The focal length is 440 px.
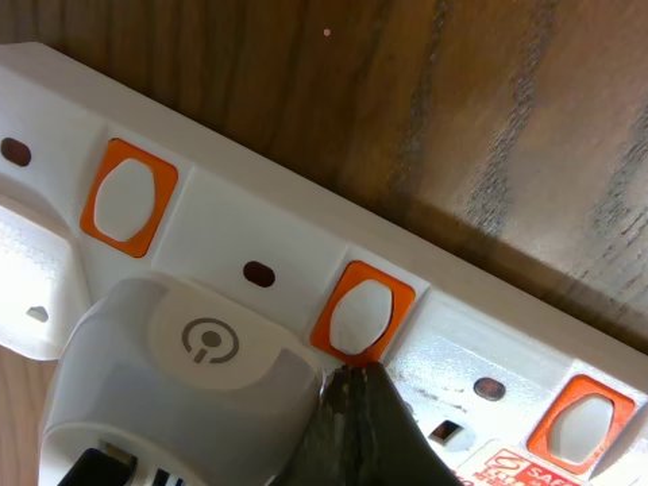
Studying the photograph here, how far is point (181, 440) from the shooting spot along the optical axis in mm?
68

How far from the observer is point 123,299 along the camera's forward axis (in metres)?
0.075

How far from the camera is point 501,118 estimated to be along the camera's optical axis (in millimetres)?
87

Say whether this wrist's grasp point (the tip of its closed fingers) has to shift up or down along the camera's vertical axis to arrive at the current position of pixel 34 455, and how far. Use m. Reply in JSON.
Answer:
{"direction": "down", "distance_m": 0.069}

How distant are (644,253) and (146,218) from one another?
107 mm

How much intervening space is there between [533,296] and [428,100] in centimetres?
5.4

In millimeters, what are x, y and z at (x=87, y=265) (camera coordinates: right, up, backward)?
(-52, -5, -97)

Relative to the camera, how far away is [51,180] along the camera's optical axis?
3.55 inches

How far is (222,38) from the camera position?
0.092 meters

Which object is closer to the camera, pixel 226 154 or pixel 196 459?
pixel 196 459

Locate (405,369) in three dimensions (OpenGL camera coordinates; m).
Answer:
(0.018, -0.027, -0.093)

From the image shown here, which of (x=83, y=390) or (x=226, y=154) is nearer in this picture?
(x=83, y=390)

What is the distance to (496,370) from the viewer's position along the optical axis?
9.1 centimetres

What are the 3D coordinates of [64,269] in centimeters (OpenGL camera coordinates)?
(-5.7, -0.6, -9.7)

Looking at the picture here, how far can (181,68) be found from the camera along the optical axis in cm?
9.8

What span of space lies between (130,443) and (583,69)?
0.101m

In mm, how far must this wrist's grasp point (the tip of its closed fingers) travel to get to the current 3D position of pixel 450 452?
32

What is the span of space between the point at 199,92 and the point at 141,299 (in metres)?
0.050

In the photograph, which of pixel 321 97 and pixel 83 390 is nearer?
pixel 83 390

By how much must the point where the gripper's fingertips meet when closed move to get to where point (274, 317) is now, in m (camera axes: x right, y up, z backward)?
(-0.014, 0.019, 0.002)

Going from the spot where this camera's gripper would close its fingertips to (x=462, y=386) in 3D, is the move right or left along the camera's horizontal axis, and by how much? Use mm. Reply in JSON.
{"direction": "right", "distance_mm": 26}

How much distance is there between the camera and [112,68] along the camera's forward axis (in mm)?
101

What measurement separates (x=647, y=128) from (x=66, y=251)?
4.71 inches

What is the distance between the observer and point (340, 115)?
94 millimetres

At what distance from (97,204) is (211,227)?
0.078 ft
